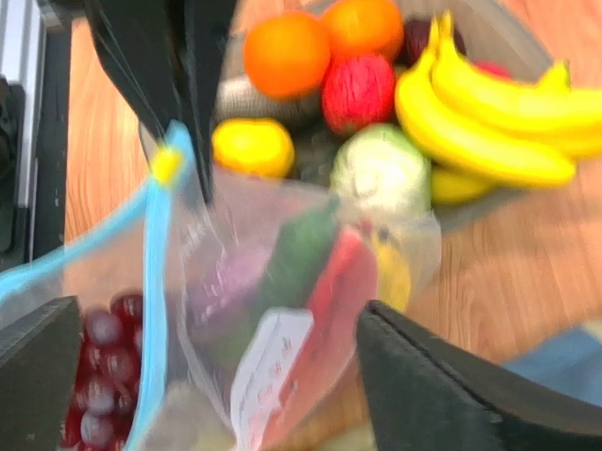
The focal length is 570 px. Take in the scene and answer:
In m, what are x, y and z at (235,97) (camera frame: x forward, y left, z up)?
(0.535, 0.063, 0.120)

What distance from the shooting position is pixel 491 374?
0.100 m

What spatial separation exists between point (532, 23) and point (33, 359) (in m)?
0.686

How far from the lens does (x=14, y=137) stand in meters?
0.551

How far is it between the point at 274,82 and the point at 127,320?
29.2cm

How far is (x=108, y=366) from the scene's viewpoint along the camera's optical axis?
0.895ft

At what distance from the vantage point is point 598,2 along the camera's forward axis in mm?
688

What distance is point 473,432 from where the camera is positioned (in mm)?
83

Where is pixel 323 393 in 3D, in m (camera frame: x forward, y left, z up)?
(0.367, -0.014, -0.108)

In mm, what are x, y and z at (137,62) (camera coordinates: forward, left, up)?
(184, 54, 54)

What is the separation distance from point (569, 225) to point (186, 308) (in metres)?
0.445

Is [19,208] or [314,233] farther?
[19,208]

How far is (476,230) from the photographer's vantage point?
56.2cm

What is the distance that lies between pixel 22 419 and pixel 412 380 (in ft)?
0.242

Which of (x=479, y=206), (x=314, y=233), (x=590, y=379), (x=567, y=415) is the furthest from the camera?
(x=479, y=206)

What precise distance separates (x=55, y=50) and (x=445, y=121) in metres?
0.435

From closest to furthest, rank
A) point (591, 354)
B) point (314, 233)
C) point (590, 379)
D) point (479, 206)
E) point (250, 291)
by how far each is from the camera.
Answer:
1. point (250, 291)
2. point (314, 233)
3. point (590, 379)
4. point (591, 354)
5. point (479, 206)

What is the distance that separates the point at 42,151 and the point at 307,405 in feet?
1.302

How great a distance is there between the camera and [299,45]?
0.493 metres

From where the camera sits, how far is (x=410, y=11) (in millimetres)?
600

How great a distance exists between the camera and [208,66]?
19.7cm

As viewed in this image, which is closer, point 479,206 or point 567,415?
point 567,415

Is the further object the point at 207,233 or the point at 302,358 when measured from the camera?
the point at 302,358
